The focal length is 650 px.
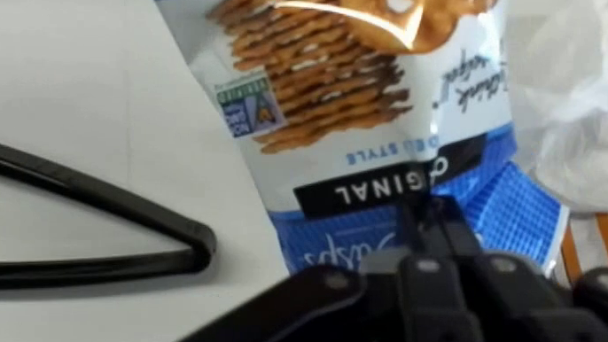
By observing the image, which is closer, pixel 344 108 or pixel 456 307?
pixel 456 307

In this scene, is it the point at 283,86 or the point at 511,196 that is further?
the point at 511,196

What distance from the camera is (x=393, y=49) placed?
0.466ft

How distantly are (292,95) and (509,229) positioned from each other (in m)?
0.068

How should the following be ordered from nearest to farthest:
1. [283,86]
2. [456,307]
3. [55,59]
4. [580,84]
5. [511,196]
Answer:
[456,307], [283,86], [511,196], [580,84], [55,59]

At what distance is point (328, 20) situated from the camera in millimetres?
142

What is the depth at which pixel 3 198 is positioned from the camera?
0.352 metres

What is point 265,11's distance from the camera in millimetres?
142

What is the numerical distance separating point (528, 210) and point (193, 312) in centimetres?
24.5

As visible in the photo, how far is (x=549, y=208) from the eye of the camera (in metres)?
0.178

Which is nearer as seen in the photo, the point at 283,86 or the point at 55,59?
the point at 283,86

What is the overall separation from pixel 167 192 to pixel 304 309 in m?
0.251

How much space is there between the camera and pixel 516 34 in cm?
32.7

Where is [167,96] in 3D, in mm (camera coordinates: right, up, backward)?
(-71, 39, -336)

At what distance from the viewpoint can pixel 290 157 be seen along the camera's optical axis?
0.157m

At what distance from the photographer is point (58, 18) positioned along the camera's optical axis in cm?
32.5

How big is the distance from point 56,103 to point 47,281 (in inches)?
3.81

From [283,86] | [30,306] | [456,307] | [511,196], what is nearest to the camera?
[456,307]

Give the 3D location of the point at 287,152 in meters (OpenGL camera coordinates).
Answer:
(-0.004, 0.004, -0.157)

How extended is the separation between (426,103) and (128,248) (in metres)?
0.253

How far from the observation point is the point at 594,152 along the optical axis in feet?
0.904

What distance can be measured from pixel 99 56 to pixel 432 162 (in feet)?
0.750

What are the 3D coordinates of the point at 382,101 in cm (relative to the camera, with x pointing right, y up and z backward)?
(1.8, 1.6, -14.7)
